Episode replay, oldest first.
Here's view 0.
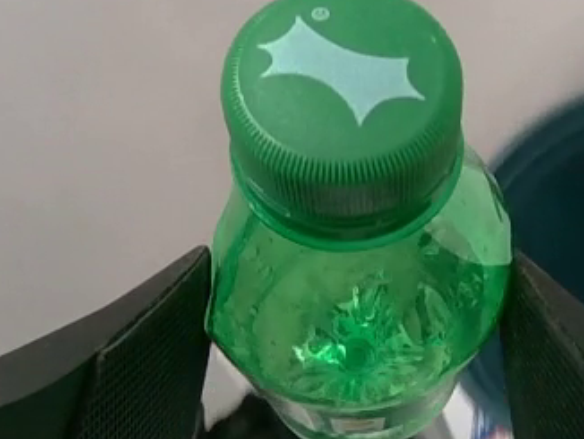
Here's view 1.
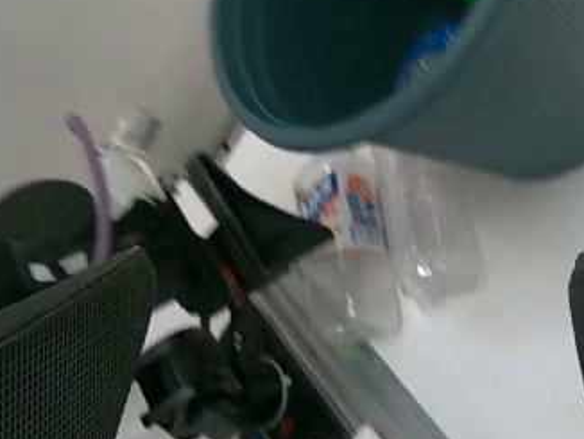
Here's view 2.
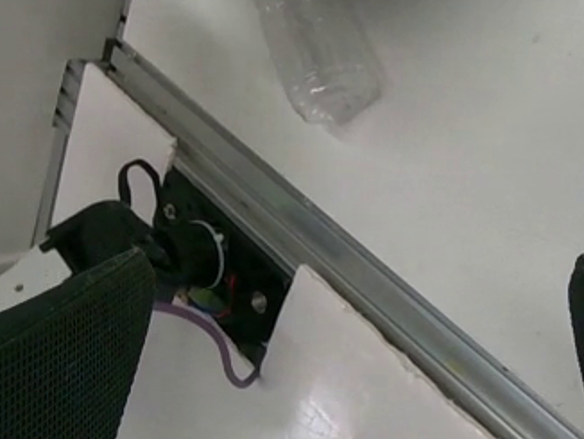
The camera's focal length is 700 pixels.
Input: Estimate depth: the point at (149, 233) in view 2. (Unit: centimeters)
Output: 60.7 cm
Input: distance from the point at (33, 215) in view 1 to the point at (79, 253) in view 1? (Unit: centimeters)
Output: 3.3 cm
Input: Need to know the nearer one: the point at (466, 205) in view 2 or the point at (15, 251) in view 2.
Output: the point at (466, 205) in view 2
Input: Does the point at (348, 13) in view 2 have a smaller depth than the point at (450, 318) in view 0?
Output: no
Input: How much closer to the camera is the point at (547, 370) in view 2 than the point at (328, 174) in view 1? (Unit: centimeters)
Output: 16.8 cm
